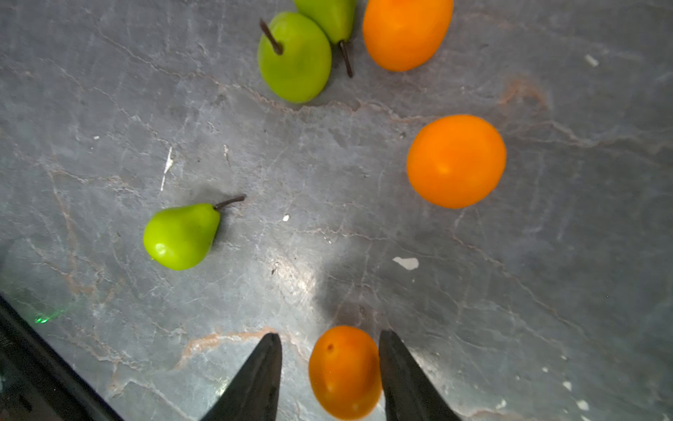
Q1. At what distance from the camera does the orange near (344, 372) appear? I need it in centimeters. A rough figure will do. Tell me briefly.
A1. From the lens, the orange near (344, 372) is about 9 cm away.

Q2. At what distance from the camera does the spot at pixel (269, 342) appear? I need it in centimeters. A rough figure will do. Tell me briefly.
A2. From the lens, the spot at pixel (269, 342) is about 8 cm away.

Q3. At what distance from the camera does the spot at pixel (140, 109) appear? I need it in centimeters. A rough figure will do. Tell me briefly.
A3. From the lens, the spot at pixel (140, 109) is about 14 cm away.

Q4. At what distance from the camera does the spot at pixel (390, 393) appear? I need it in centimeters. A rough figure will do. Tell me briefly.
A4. From the lens, the spot at pixel (390, 393) is about 8 cm away.

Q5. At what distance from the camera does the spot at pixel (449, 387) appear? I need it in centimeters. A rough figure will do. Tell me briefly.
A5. From the lens, the spot at pixel (449, 387) is about 11 cm away.

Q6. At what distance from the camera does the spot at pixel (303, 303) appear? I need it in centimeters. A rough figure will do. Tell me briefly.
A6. From the lens, the spot at pixel (303, 303) is about 13 cm away.

